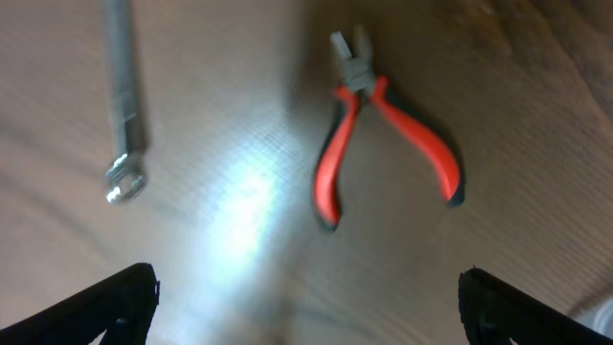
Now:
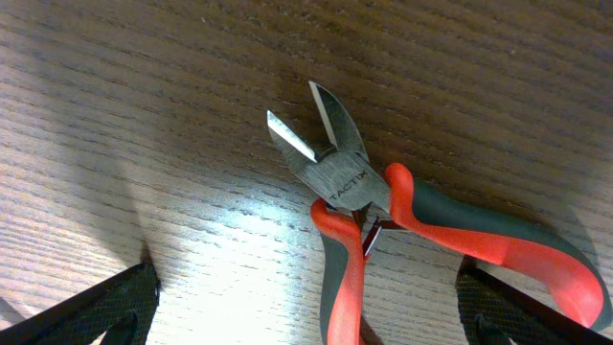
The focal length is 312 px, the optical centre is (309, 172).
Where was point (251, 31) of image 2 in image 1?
out of view
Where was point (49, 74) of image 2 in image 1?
out of view
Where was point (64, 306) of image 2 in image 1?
on the gripper
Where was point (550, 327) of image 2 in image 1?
on the gripper
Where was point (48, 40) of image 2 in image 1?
out of view
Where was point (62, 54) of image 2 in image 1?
out of view
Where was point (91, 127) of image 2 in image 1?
[241, 14]
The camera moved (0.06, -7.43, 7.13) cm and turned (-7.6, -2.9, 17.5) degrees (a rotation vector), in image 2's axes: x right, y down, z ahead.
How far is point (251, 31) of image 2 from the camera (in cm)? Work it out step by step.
Match in image 1: out of view, so can't triangulate
Depth: about 6.3 cm
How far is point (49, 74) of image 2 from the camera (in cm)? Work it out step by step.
Match in image 1: out of view, so can't triangulate
Depth: about 6.7 cm
